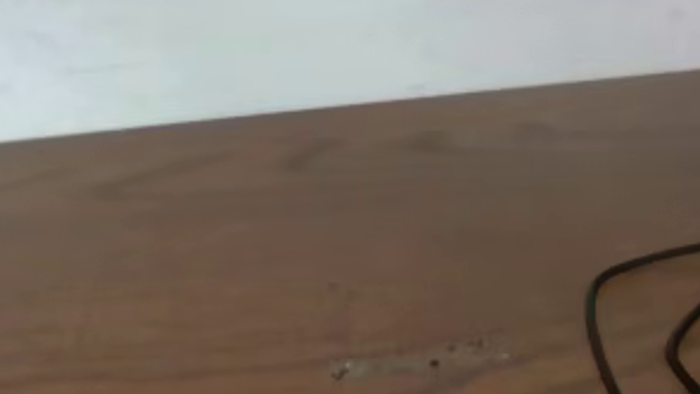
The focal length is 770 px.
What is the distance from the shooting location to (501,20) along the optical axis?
1.948 ft

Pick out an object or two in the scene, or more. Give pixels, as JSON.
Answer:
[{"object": "black cable", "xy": [594, 340]}]

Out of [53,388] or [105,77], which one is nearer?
[53,388]

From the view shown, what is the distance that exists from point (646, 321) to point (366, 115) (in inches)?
11.12

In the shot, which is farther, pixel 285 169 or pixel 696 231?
pixel 285 169

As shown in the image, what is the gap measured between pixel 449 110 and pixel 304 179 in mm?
139

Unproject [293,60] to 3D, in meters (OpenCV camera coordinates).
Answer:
(-0.045, -0.103, 0.593)

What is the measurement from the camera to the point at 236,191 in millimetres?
502

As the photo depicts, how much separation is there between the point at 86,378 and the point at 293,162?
227mm

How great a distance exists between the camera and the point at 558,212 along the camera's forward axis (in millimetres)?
455

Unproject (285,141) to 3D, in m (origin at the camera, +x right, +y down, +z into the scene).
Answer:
(-0.048, -0.040, 0.561)

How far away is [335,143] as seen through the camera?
55.1cm

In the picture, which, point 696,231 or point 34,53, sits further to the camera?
point 34,53

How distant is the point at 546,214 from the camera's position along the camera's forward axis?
456mm

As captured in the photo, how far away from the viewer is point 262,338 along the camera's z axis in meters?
0.372

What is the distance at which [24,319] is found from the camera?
39.5 cm

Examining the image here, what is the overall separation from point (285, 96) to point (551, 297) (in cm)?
29.4

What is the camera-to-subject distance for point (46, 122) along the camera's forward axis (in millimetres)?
597
